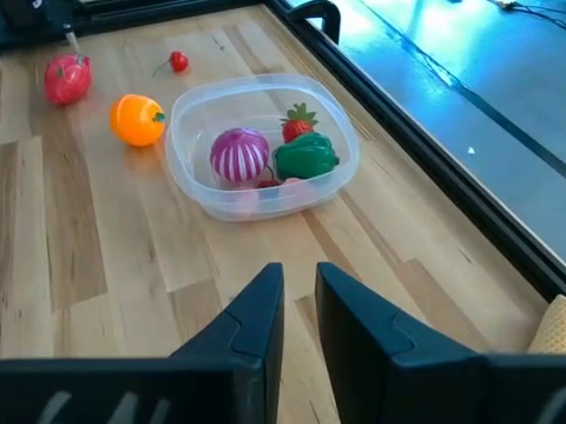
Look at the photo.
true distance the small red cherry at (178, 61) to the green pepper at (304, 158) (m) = 0.260
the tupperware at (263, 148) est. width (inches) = 7.0
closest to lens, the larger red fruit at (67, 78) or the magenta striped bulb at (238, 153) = magenta striped bulb
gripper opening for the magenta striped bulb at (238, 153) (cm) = 5.3
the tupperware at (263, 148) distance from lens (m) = 0.360
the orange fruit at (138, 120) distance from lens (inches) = 15.2
